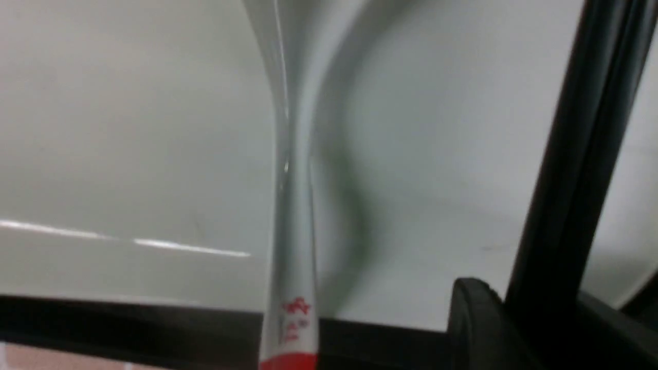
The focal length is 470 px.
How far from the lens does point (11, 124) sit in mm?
110

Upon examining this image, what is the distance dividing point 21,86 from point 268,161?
0.188ft

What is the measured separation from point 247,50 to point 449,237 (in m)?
0.08

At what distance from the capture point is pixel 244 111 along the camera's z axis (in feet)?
0.37

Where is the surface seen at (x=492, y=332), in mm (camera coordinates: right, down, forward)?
(29, 26, 89)

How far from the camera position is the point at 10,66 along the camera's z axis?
0.332 ft

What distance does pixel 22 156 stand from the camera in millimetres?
116

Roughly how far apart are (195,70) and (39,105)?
0.123ft

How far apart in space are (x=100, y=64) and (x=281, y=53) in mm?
40

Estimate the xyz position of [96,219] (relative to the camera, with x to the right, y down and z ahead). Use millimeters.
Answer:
(-67, 7, 129)

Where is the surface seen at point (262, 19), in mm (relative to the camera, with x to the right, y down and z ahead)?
(-15, -35, 95)

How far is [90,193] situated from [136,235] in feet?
0.06

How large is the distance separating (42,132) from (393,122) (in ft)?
0.28

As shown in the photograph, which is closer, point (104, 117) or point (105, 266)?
point (104, 117)

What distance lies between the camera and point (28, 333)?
14.1 centimetres

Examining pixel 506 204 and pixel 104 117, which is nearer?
pixel 104 117

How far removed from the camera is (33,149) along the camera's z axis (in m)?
0.12

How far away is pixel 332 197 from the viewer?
0.13 m

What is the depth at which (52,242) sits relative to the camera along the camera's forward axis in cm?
13.1

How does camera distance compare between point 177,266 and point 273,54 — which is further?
point 177,266

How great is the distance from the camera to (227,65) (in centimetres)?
10.3
